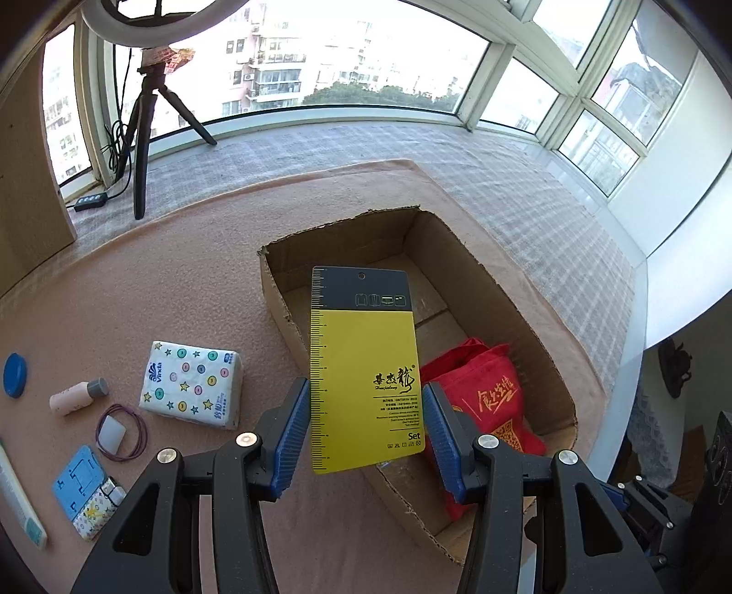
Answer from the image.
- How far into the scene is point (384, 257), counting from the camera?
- ~29.4 cm
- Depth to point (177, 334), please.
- ~20.3 cm
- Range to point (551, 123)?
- ~92.0 cm
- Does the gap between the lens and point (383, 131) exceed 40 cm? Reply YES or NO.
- YES
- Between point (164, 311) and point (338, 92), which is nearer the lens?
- point (164, 311)
